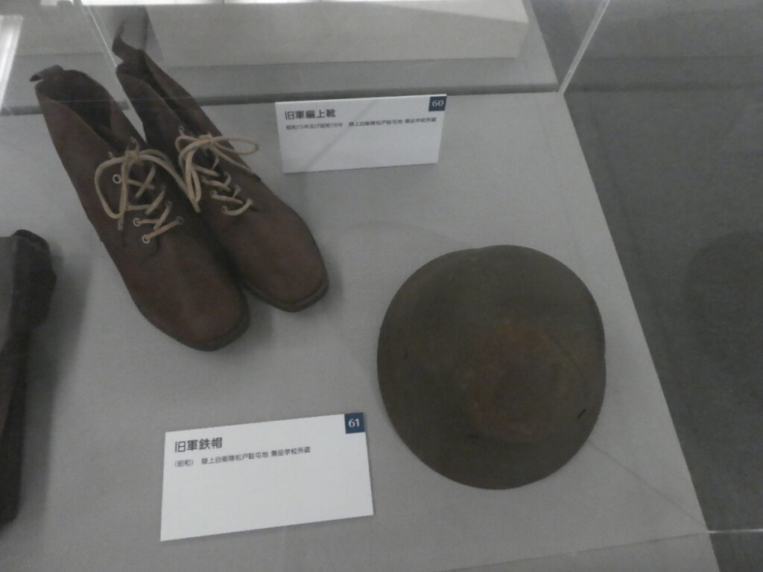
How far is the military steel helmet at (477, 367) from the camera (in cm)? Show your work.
Opposite edges: (491, 246), (491, 489)
Real span ≈ 24.5 cm
Span in the image = 489 - 246 = 243 px
Focal length ≈ 530 px
Depth = focal length · real span / span in the image = 530 · 24.5 / 243 = 53.4 cm
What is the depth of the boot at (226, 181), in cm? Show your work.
Opposite edges: (117, 36), (299, 309)
Real span ≈ 36.0 cm
Span in the image = √((299 - 117)² + (309 - 36)²) = 328 px
Depth = focal length · real span / span in the image = 530 · 36.0 / 328 = 58.2 cm
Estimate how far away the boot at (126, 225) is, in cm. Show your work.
Opposite edges: (60, 66), (215, 349)
Real span ≈ 34.0 cm
Span in the image = √((215 - 60)² + (349 - 66)²) = 323 px
Depth = focal length · real span / span in the image = 530 · 34.0 / 323 = 55.8 cm
